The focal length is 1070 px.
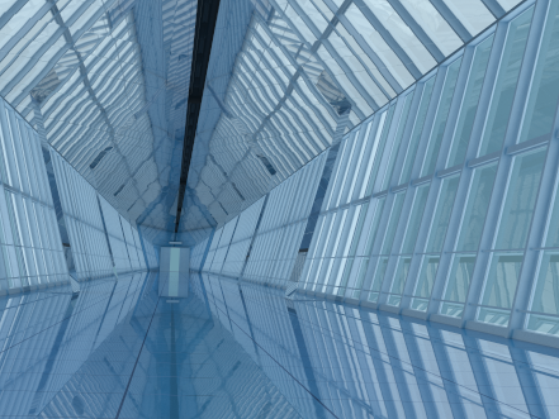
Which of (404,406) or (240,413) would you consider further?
(404,406)

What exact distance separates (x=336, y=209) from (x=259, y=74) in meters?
7.43

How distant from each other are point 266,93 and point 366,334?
30.2ft

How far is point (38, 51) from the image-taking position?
18.6 meters

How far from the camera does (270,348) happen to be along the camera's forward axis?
388 inches

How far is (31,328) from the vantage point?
1150cm

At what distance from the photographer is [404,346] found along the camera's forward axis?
10805 mm

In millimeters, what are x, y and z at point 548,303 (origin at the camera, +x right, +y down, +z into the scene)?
(6492, 2073, 28172)

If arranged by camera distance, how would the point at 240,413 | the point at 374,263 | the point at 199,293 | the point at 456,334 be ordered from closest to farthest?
the point at 240,413 < the point at 456,334 < the point at 374,263 < the point at 199,293

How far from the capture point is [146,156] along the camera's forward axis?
34059mm

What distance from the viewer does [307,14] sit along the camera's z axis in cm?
1403

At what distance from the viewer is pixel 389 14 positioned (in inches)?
591

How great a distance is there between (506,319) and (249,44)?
14.5 metres

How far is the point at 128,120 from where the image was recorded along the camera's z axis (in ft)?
84.7

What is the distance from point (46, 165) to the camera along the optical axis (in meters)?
25.0

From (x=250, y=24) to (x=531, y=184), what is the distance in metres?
17.0

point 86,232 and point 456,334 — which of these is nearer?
point 456,334

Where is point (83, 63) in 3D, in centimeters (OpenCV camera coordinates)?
(-345, -248, 1889)

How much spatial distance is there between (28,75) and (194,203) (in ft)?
118

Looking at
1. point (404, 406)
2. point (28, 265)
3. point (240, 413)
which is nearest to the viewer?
point (240, 413)

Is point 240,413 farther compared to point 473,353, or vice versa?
point 473,353

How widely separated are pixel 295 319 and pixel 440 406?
9462 mm

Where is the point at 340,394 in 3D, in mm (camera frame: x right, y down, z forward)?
(328, 961, 6511)
